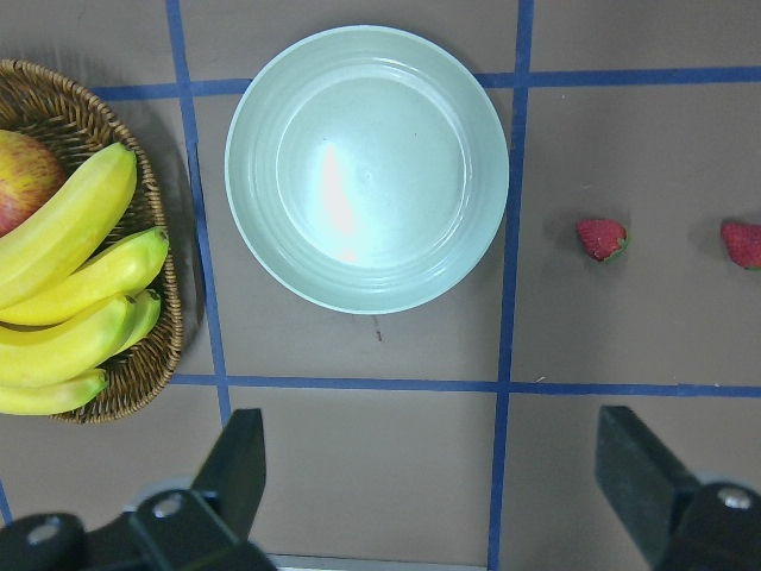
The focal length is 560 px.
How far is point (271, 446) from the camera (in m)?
0.498
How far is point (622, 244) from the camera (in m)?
0.387
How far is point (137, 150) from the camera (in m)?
0.382
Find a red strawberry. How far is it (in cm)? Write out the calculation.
Pixel: (603, 237)
Edge pixels: (601, 219), (601, 261)
Size in pixels = 261 - 219 = 42 px
Actual size ≈ 2.9 cm
Distance from the camera = focal length × actual size / size in pixels = 560 × 2.9 / 42 = 38.7 cm
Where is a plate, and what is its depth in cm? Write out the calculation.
Pixel: (365, 151)
Edge pixels: (366, 26), (366, 313)
Size in pixels = 313 - 26 = 287 px
Actual size ≈ 19.7 cm
Distance from the camera = focal length × actual size / size in pixels = 560 × 19.7 / 287 = 38.4 cm
